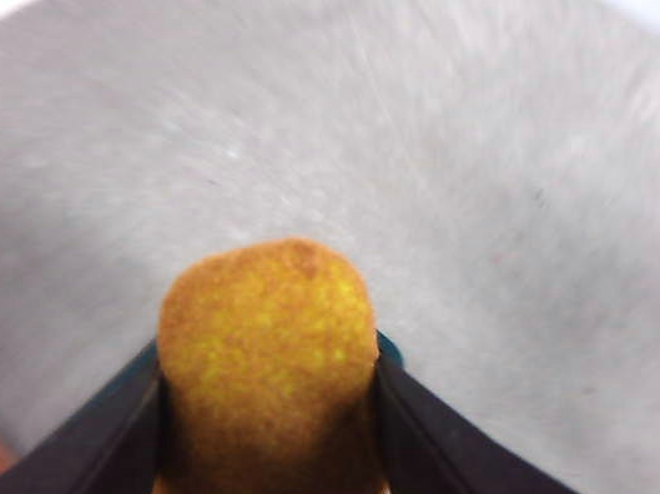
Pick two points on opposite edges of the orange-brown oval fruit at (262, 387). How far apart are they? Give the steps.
Actual size: about 3.9 cm
Endpoints: (170, 387), (371, 387)
Size in pixels = 371 - 170 = 201 px
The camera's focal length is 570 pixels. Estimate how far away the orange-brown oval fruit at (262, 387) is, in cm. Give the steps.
Distance = focal length * actual size / size in pixels = 570 * 3.9 / 201 = 11.1 cm
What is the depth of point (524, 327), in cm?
50.0
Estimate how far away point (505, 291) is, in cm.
51.5
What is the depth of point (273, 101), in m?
0.580
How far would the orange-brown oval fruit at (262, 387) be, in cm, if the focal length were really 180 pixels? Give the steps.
Distance = focal length * actual size / size in pixels = 180 * 3.9 / 201 = 3.5 cm
